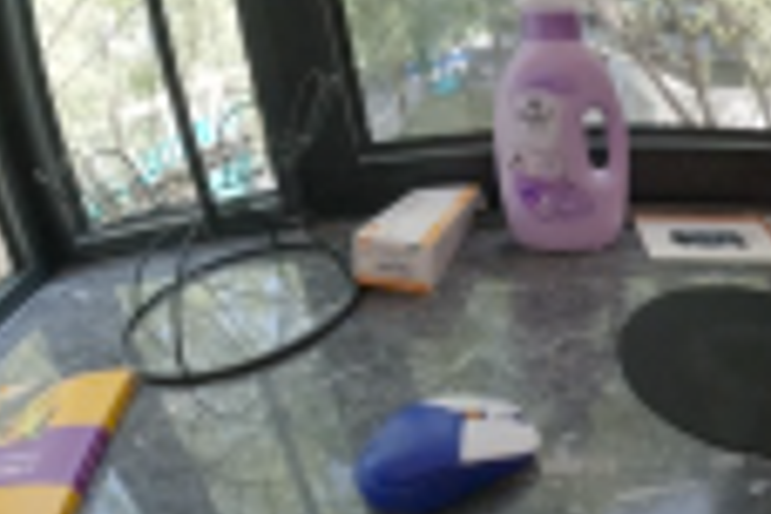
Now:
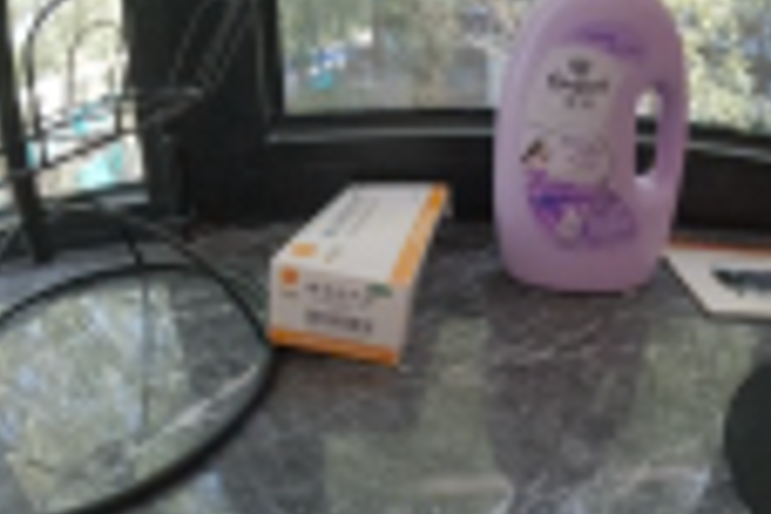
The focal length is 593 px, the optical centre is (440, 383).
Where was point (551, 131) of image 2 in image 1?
[523, 147]
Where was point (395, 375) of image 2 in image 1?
[429, 298]
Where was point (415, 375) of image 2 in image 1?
[441, 299]
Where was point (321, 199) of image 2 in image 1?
[391, 198]
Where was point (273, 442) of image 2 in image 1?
[353, 333]
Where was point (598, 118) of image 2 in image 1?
[551, 135]
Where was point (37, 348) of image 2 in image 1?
[209, 295]
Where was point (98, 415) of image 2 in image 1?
[252, 325]
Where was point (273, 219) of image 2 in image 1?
[368, 214]
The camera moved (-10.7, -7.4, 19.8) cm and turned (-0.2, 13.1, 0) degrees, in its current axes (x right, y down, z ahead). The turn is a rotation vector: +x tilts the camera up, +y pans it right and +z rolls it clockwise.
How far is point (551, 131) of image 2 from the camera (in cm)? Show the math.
Same point in image 1: (523, 147)
Lens distortion: too large to triangulate
Depth by eye ≈ 32.4 cm
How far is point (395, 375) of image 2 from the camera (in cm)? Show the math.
Same point in image 1: (429, 298)
Lens distortion: small
With the camera's turn undone = (429, 298) rotated by (0.2, -13.1, 0) degrees = (290, 293)
Shift in x = 290 - 395 = -105 px
Pixels from centre = 290 - 440 = -150 px
Depth = (focal length * move right - pixels from centre * move ahead) / shift = (593 * (-10.7) - (-150) * 19.8) / (-105) = (-6345.1 - (-2970)) / (-105) = -3375.1 / (-105) = 32.1 cm
